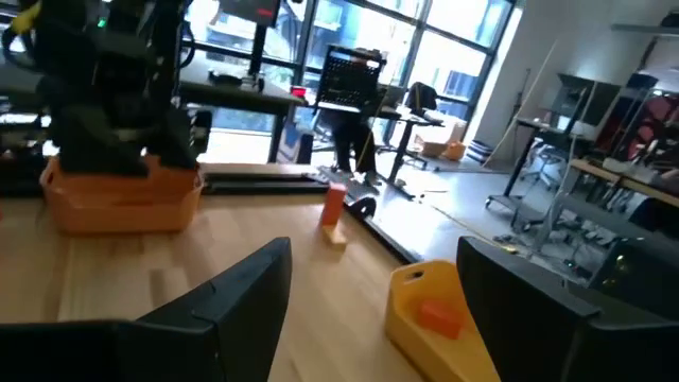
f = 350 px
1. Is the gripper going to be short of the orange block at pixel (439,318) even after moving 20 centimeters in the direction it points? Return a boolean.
true
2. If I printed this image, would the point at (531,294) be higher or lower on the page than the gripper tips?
lower
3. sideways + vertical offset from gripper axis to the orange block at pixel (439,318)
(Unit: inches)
4.7 inches right, 11.0 inches down
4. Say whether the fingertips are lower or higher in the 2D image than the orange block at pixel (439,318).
higher
